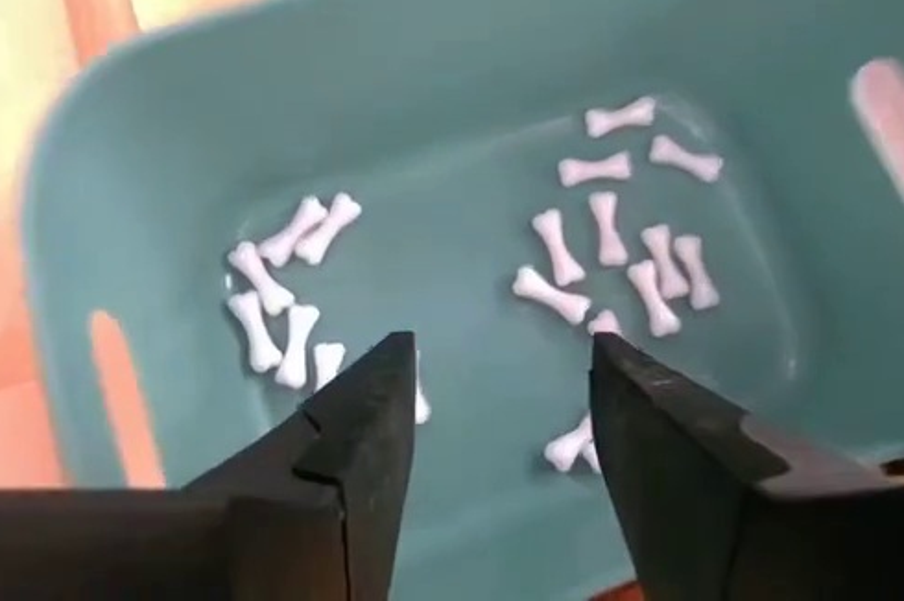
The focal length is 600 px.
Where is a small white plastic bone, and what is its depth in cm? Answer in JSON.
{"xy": [668, 155], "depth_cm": 20.5}
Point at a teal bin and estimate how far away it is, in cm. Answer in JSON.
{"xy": [393, 85], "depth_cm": 16.5}
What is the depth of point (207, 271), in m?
0.181
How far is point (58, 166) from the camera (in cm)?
11.6
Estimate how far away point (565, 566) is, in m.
0.140
